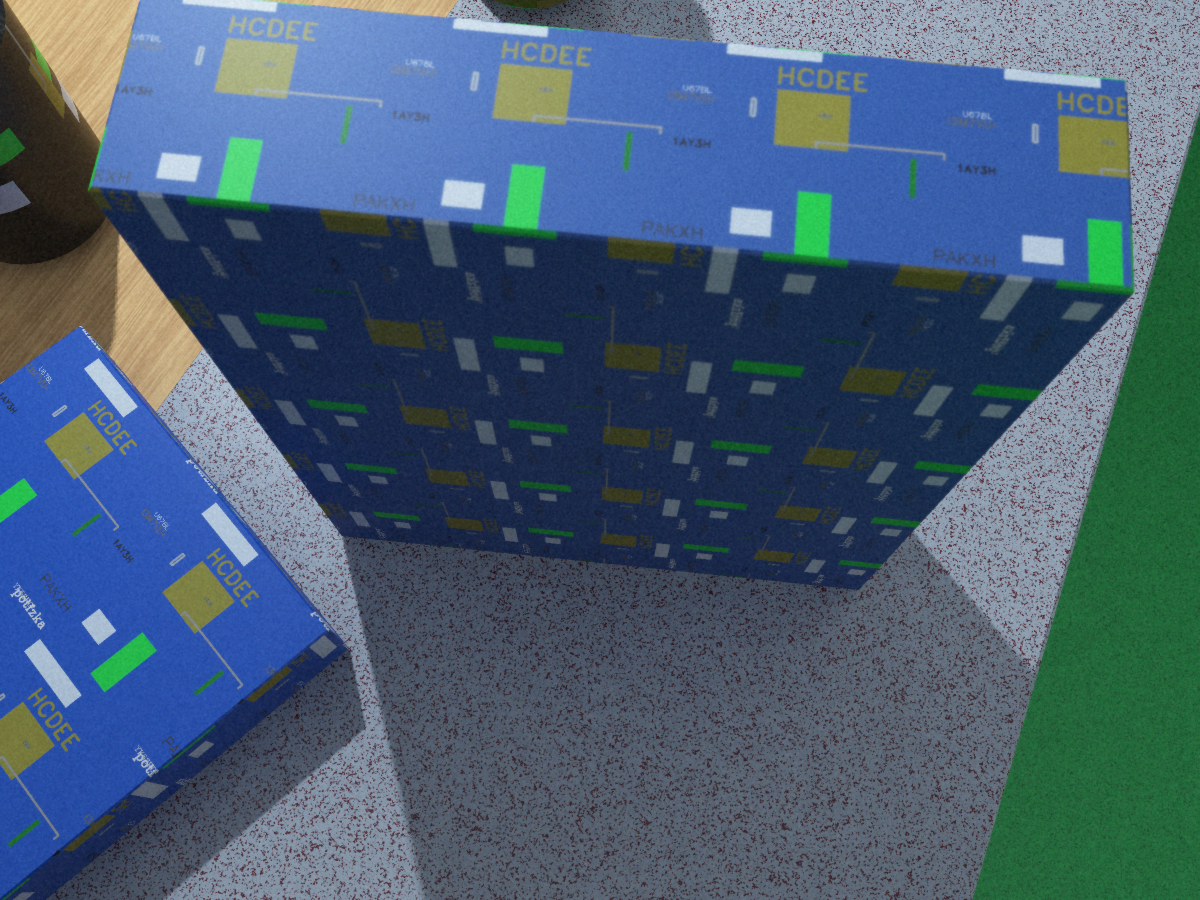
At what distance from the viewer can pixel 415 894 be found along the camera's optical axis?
1.606 feet

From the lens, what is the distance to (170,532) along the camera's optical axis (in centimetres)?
49.3

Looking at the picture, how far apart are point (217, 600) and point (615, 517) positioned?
158mm

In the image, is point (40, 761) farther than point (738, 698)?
No

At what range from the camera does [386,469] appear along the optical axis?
0.436 metres

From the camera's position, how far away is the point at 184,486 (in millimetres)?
499

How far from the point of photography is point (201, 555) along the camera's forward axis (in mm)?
490

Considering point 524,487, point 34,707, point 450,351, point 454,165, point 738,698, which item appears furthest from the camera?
point 738,698

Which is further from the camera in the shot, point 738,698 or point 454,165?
point 738,698

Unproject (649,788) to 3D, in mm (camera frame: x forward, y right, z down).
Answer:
(503, 20, 136)

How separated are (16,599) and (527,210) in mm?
322

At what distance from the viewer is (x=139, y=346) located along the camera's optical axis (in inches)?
22.18

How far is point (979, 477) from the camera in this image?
546mm

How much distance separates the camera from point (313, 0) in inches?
24.57

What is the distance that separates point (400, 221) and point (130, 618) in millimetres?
281

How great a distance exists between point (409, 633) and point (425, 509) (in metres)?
0.070

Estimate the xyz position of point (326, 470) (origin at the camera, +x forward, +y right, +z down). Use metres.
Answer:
(0.444, -0.097, 0.007)
